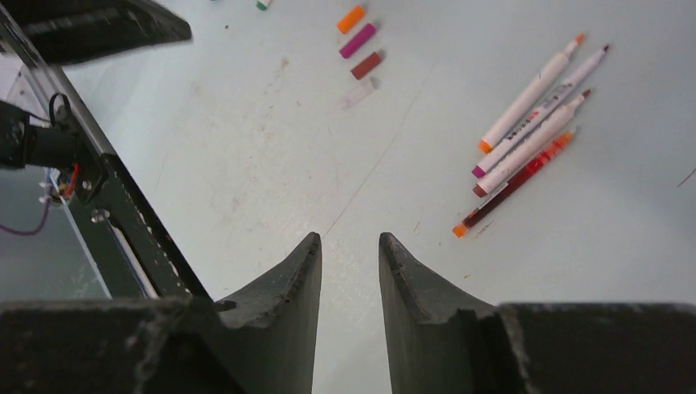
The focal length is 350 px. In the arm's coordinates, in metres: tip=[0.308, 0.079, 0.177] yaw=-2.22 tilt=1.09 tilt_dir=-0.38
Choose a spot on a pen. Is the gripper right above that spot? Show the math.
Pen: pixel (556, 65)
Going straight down, the gripper lands at: (445, 243)
Error right in the image ≈ 0.094 m
Error up in the image ≈ 0.134 m
Image right, in the arm's axes = (cos(yaw), sin(yaw)) = (cos(-2.22), sin(-2.22)) = (-0.605, -0.797)
Image up, in the arm's axes = (-sin(yaw), cos(yaw)) = (0.797, -0.605)
Move = error right · image right + error up · image up = 0.094 · (-0.605, -0.797) + 0.134 · (0.797, -0.605) = (0.050, -0.156) m
Goal = tip + move = (0.308, 0.079) + (0.050, -0.156) = (0.358, -0.077) m
Distance to move = √(0.050² + (-0.156)²) = 0.164 m
Lined up (within 0.02 m)? 0.164 ≥ 0.02, so no
